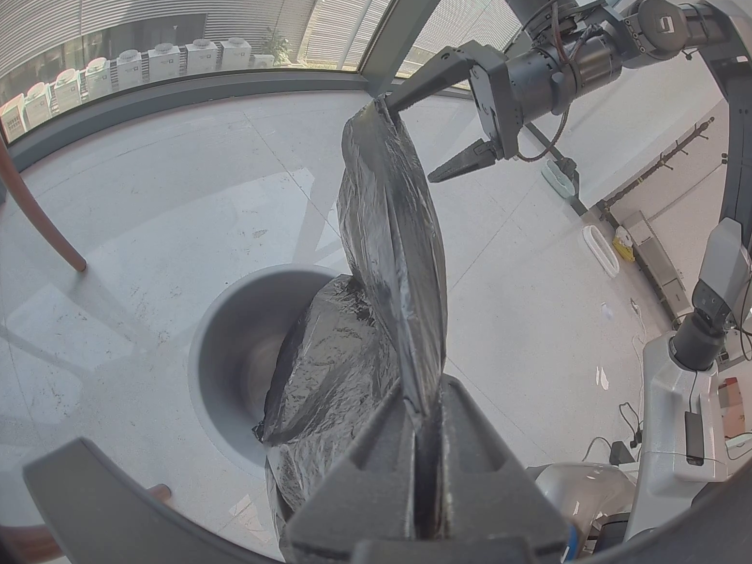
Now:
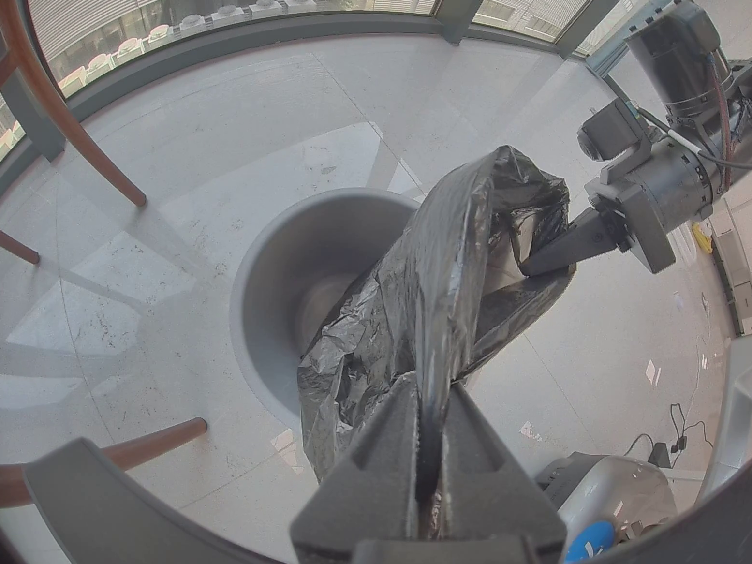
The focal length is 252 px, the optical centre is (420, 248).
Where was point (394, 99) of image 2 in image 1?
[321, 158]
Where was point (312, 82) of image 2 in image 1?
[243, 143]
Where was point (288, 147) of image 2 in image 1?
[221, 211]
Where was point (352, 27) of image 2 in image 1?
[282, 86]
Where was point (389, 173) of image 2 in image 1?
[316, 234]
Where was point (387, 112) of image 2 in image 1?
[314, 172]
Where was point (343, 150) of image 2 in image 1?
[273, 212]
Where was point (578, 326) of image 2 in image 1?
[508, 353]
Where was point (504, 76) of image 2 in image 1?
[424, 128]
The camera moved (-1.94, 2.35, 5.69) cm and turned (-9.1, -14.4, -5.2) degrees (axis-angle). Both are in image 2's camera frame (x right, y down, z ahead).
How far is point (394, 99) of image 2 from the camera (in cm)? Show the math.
In image 1: (321, 158)
Lens distortion: too large to triangulate
Estimated depth ≈ 68.9 cm
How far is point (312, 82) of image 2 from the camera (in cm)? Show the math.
In image 1: (243, 143)
Lens distortion: too large to triangulate
Estimated depth ≈ 60.6 cm
